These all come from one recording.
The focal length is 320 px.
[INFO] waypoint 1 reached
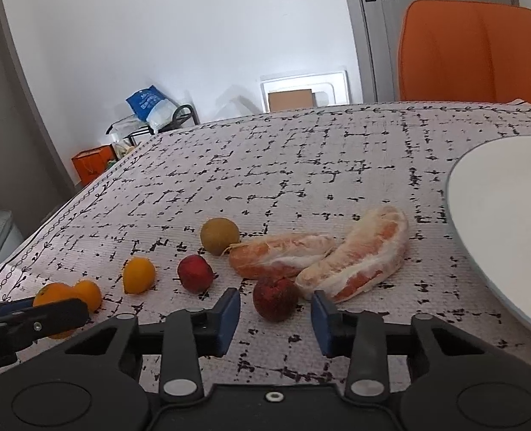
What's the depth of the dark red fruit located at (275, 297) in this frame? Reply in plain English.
Relative to the camera, the dark red fruit located at (275, 297) sits at a depth of 164 mm.
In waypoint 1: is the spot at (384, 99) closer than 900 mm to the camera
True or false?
false
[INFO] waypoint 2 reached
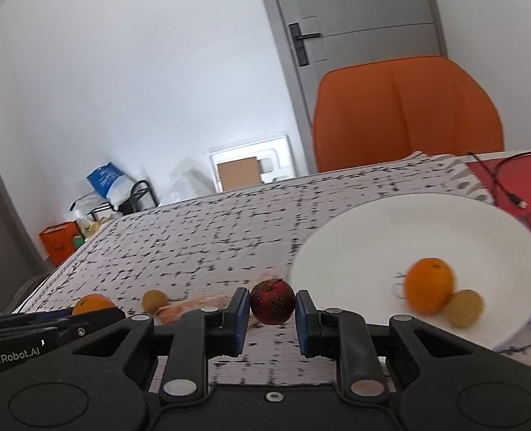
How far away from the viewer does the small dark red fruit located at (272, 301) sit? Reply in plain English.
The small dark red fruit located at (272, 301) appears at a camera distance of 125 mm.
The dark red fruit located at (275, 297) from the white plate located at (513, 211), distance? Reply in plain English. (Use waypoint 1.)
Measured in 3D, the distance from the dark red fruit located at (275, 297) to the white plate located at (513, 211) is 170 mm.
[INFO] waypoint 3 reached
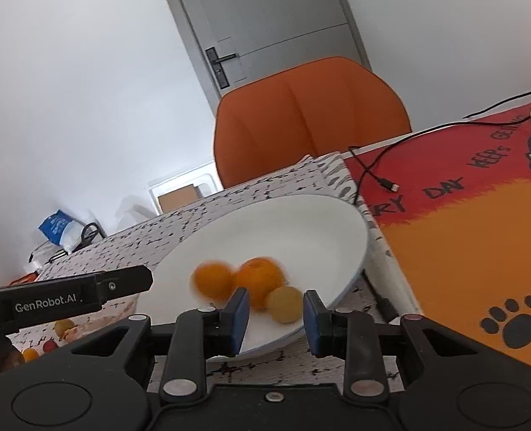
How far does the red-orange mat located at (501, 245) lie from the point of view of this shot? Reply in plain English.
As far as I can tell, the red-orange mat located at (501, 245) is 207 mm from the camera.
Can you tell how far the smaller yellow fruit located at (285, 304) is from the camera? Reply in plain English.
In camera coordinates, the smaller yellow fruit located at (285, 304) has a depth of 211 mm.
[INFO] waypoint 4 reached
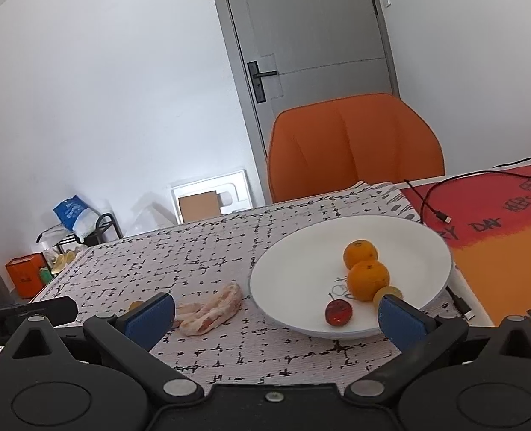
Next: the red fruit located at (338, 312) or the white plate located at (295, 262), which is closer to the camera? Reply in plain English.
Measured from the camera, the closer of the red fruit located at (338, 312) and the white plate located at (295, 262) is the red fruit.
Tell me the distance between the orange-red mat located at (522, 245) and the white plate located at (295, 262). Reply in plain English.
Taking depth into account, the orange-red mat located at (522, 245) and the white plate located at (295, 262) are 291 mm apart.
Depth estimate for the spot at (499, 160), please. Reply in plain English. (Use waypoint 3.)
The photo places the spot at (499, 160) at a depth of 314 mm.
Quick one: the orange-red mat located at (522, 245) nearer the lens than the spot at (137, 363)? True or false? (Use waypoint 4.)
false
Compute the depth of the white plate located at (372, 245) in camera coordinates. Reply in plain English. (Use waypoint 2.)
From the lens, the white plate located at (372, 245) is about 289 mm away.
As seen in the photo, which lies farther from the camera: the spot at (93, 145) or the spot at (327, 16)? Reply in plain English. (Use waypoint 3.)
Between the spot at (93, 145) and the spot at (327, 16), the more distant from the lens is the spot at (93, 145).
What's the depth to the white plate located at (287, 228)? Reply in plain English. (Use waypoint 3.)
The camera depth at the white plate located at (287, 228) is 315 mm.
